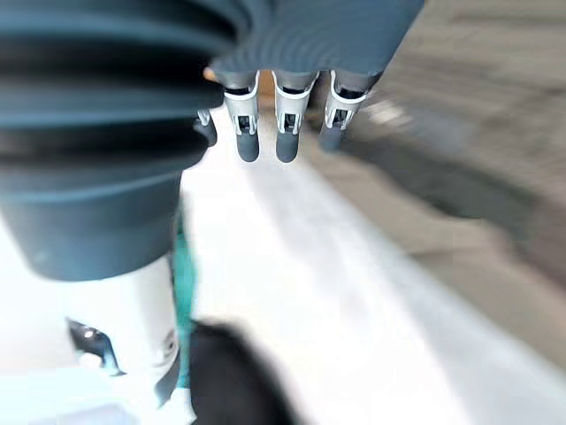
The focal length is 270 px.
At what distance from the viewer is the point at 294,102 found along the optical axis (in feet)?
0.473

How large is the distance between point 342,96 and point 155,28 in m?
0.102

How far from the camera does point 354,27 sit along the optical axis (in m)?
0.062

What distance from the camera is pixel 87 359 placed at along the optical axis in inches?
3.32

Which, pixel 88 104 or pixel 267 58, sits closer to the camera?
pixel 88 104

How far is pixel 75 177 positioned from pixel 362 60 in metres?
0.076

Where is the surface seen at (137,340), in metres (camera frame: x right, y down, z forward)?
(-0.044, 0.038, 0.086)

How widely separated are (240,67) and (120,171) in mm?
43

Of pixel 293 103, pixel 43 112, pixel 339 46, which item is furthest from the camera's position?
pixel 293 103

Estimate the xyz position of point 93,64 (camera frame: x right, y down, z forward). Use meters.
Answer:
(-0.031, -0.027, 0.045)

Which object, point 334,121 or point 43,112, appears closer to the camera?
point 43,112

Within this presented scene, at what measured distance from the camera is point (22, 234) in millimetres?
61

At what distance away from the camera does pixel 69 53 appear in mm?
42

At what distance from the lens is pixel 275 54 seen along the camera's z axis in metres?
0.068

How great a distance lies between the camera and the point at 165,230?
7.7 cm

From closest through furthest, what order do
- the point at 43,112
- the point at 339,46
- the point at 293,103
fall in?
the point at 43,112
the point at 339,46
the point at 293,103

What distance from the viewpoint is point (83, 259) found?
6.7cm

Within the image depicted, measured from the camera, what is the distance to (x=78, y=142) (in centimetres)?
5.1

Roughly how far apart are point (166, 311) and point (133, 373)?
25mm

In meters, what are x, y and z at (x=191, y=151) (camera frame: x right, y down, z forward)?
(-0.021, -0.018, 0.066)

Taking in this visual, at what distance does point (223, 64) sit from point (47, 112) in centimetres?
4.5

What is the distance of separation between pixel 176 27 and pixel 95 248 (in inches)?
2.04
